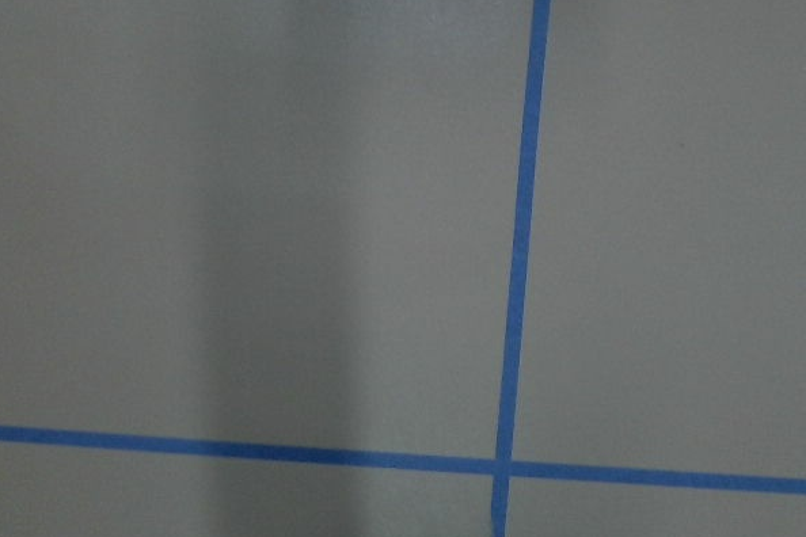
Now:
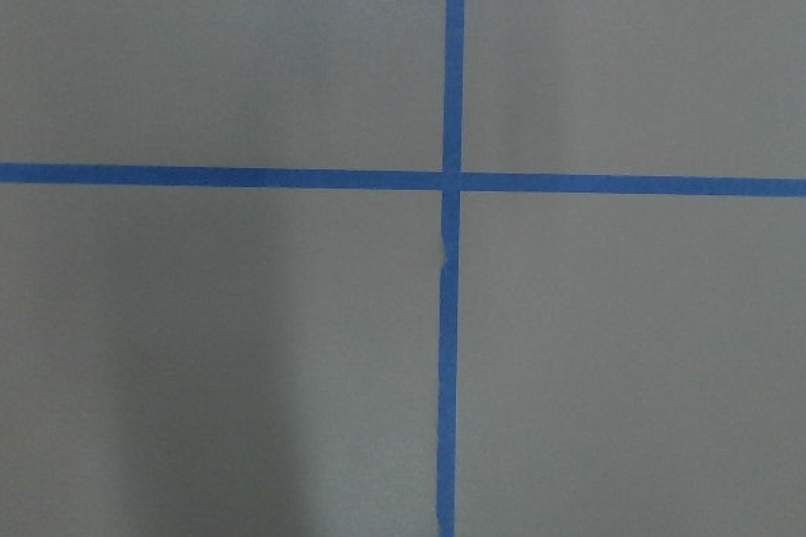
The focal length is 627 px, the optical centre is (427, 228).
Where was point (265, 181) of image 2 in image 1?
[342, 460]
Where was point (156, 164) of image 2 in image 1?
[254, 443]
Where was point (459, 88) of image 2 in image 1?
[513, 388]
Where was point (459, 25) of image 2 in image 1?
[516, 333]
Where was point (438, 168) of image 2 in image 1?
[492, 456]
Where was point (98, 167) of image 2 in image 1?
[207, 443]
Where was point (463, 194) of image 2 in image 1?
[512, 479]
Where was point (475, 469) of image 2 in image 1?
out of view
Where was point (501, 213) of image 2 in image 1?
[544, 497]
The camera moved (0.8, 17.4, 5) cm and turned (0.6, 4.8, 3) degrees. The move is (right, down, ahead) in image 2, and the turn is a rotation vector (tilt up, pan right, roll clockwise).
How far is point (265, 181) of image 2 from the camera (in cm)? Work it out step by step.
In image 1: (342, 460)
Lens distortion: small
Corrected for the turn = (342, 460) rotated by (-0.6, -4.8, -3) degrees = (300, 476)
Shift in y = 476 − 181 = 295 px
Pixels from centre = 476 − 228 = 248 px
Depth = (focal length × move down − pixels from centre × move ahead) ÷ shift = (627 × 17.4 − 248 × 5) ÷ 295 = (10909.8 − 1240) ÷ 295 = 9669.8 ÷ 295 = 32.8 cm
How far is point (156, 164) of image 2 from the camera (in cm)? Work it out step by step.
In image 1: (254, 443)
Lens distortion: small
Corrected for the turn = (254, 443) rotated by (-0.6, -4.8, -3) degrees = (207, 467)
Shift in y = 467 − 164 = 303 px
Pixels from centre = 467 − 228 = 239 px
Depth = (focal length × move down − pixels from centre × move ahead) ÷ shift = (627 × 17.4 − 239 × 5) ÷ 303 = (10909.8 − 1195) ÷ 303 = 9714.8 ÷ 303 = 32.1 cm
